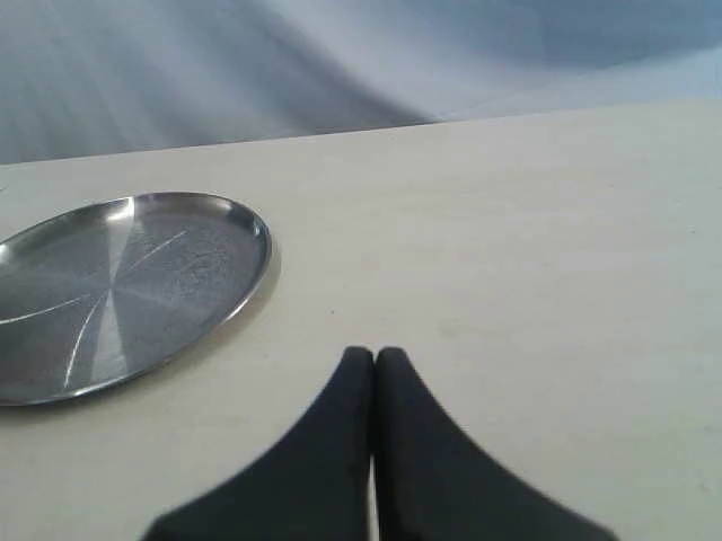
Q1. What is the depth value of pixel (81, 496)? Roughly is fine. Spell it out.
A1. two hundred eighty-one millimetres

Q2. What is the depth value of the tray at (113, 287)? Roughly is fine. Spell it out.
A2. four hundred nineteen millimetres

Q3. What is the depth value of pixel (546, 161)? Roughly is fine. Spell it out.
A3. five hundred twenty-six millimetres

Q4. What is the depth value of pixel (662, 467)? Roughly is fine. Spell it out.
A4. two hundred seventy-four millimetres

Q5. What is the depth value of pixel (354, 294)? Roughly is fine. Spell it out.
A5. three hundred ninety-one millimetres

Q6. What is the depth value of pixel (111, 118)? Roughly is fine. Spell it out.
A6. eight hundred ten millimetres

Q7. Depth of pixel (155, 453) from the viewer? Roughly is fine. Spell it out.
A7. two hundred ninety-eight millimetres

